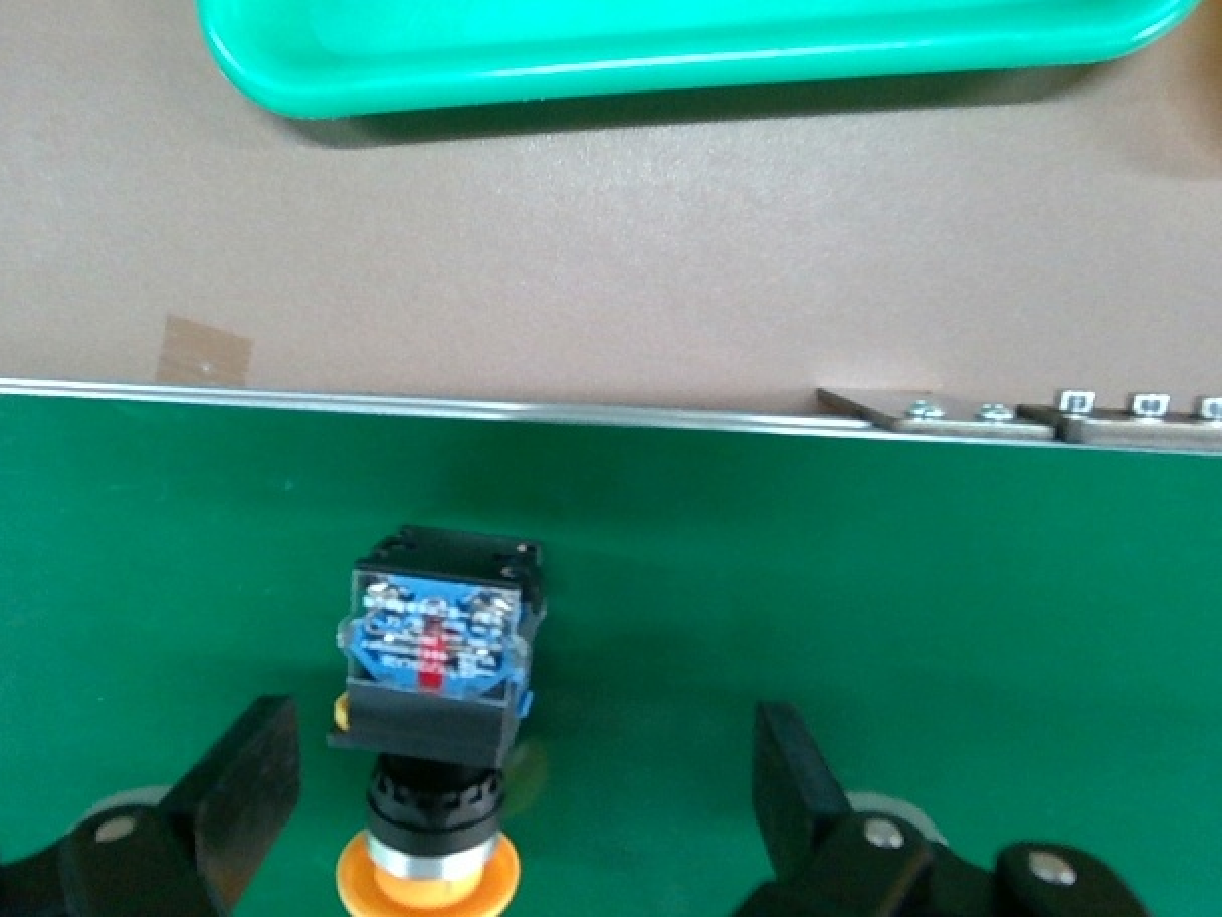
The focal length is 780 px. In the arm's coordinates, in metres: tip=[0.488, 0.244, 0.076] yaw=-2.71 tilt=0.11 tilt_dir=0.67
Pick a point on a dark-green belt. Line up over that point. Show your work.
Dark-green belt: pixel (901, 596)
Going straight down, the gripper lands at: (533, 717)
Offset right in the picture ≈ 0.078 m
Offset up in the picture ≈ 0.024 m
Picture right, in the arm's axes = (cos(yaw), sin(yaw)) = (cos(-2.71), sin(-2.71)) = (-0.908, -0.418)
Picture up, in the arm's axes = (-sin(yaw), cos(yaw)) = (0.418, -0.908)
Move = offset right × picture right + offset up × picture up = 0.078 × (-0.908, -0.418) + 0.024 × (0.418, -0.908) = (-0.061, -0.054) m
Target = tip + move = (0.488, 0.244) + (-0.061, -0.054) = (0.427, 0.190) m
Distance to move = √((-0.061)² + (-0.054)²) = 0.081 m
Lined up already (within 0.02 m)? 0.081 ≥ 0.02, so no
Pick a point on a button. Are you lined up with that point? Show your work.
Button: pixel (435, 686)
Going straight down, the gripper lands at: (533, 717)
Offset right in the picture ≈ -0.016 m
Offset up in the picture ≈ 0.016 m
Picture right, in the arm's axes = (cos(yaw), sin(yaw)) = (cos(-2.71), sin(-2.71)) = (-0.908, -0.418)
Picture up, in the arm's axes = (-sin(yaw), cos(yaw)) = (0.418, -0.908)
Move = offset right × picture right + offset up × picture up = -0.016 × (-0.908, -0.418) + 0.016 × (0.418, -0.908) = (0.021, -0.008) m
Target = tip + move = (0.488, 0.244) + (0.021, -0.008) = (0.509, 0.236) m
Distance to move = √(0.021² + (-0.008)²) = 0.022 m
Lined up (within 0.02 m)? 0.022 ≥ 0.02, so no
